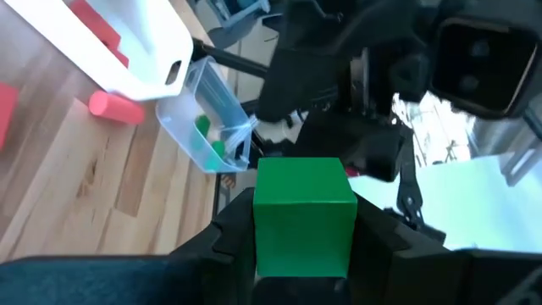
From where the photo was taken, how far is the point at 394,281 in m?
0.061

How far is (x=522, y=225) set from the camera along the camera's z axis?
203.8 cm

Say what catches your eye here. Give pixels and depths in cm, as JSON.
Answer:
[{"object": "green cube", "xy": [306, 211], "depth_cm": 8.3}]

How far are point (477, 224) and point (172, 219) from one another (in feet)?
8.043

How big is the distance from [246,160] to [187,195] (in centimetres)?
14.2

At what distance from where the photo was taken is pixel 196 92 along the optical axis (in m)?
0.557

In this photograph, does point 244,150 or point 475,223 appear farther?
point 475,223

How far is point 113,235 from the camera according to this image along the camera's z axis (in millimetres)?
328

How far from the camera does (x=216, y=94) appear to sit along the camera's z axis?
1.909ft

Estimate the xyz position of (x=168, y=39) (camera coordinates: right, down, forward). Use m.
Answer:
(-0.160, -0.178, 0.420)

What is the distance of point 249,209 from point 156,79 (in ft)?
1.321

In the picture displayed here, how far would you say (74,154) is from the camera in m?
0.300

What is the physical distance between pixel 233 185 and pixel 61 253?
395mm

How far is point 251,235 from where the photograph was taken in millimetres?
84

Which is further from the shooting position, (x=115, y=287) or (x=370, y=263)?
(x=370, y=263)

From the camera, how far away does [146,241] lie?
0.373 metres

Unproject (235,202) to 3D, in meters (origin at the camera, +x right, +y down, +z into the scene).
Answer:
(-0.013, 0.016, 0.091)

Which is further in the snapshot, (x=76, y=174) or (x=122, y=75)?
(x=122, y=75)
